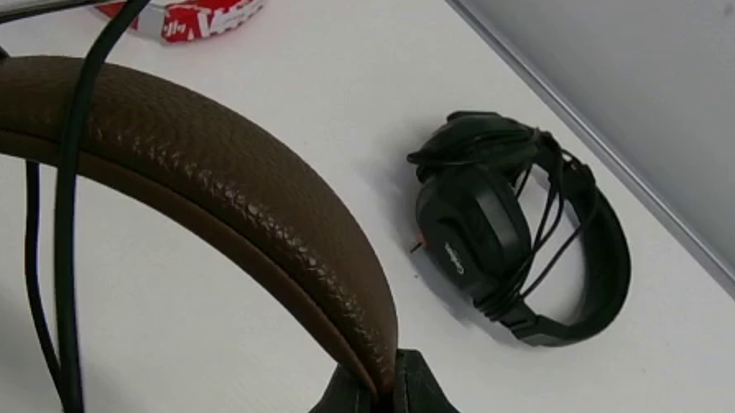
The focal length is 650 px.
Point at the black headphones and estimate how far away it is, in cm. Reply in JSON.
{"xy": [472, 167], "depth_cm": 42.2}
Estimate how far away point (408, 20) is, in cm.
54.7
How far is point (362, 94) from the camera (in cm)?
49.9
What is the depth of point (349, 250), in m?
0.12
